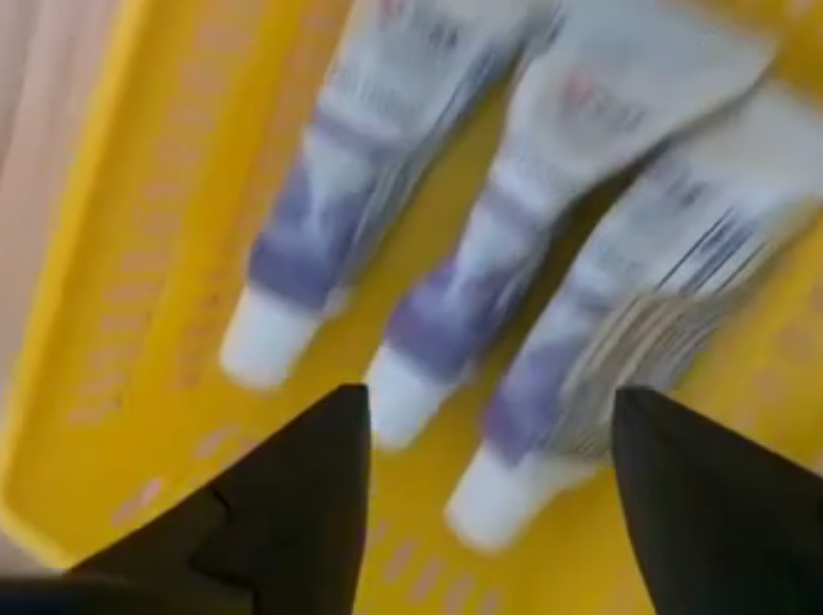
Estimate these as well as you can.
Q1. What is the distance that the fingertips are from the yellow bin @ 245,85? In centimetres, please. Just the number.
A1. 7.6

